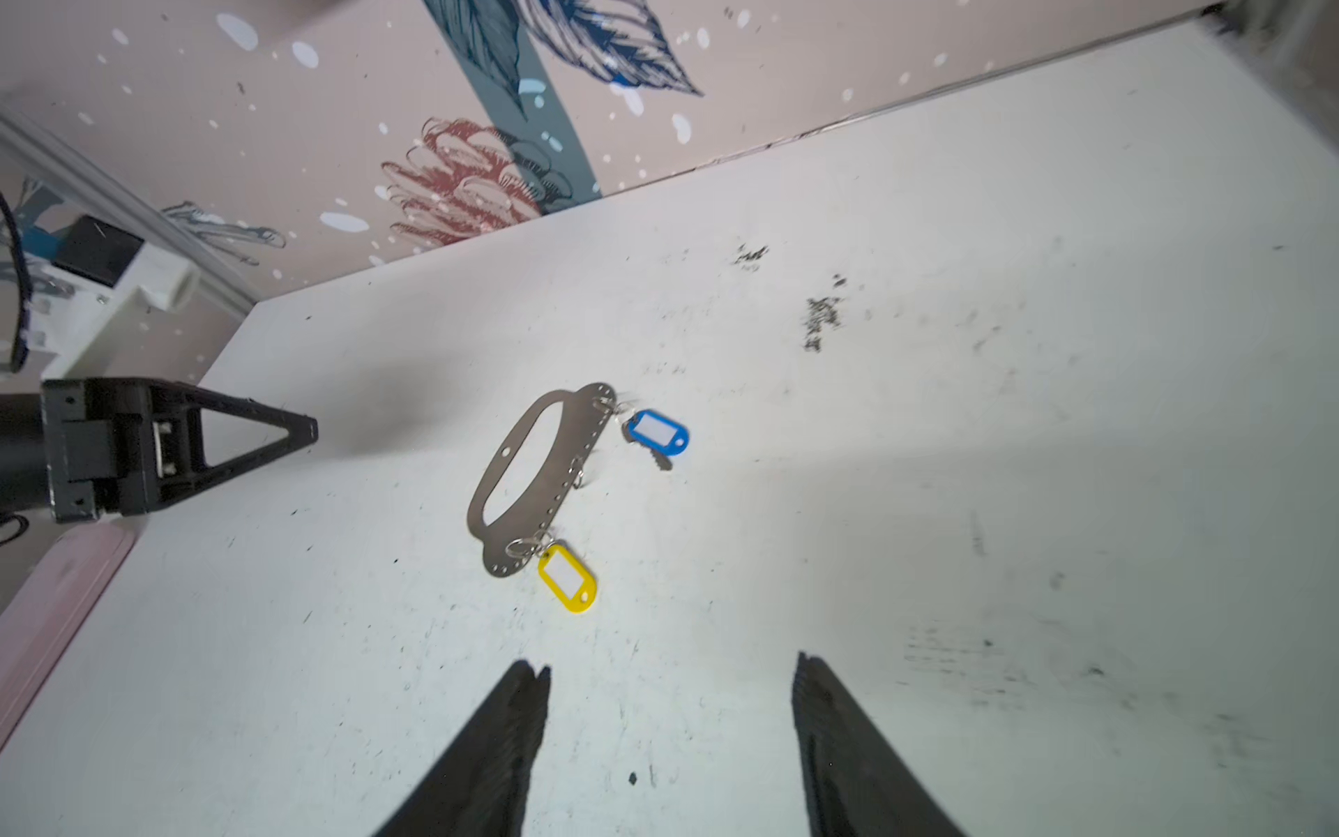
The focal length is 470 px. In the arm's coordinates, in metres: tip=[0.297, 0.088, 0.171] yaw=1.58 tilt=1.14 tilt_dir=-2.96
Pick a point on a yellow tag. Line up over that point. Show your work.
Yellow tag: pixel (569, 579)
Going straight down, the gripper lands at: (789, 738)
Error right in the image: about -0.123 m
Error up in the image: about 0.082 m
Image right, in the arm's axes = (cos(yaw), sin(yaw)) = (cos(1.58), sin(1.58)) = (-0.009, 1.000)
Image up, in the arm's axes = (-sin(yaw), cos(yaw)) = (-1.000, -0.009)
Move = error right * image right + error up * image up = -0.123 * (-0.009, 1.000) + 0.082 * (-1.000, -0.009) = (-0.081, -0.124) m
Target = tip + move = (0.297, 0.088) + (-0.081, -0.124) = (0.216, -0.036) m
Distance to move = sqrt((-0.081)^2 + (-0.124)^2) = 0.148 m
Already lined up (within 0.02 m)? 0.148 >= 0.02, so no
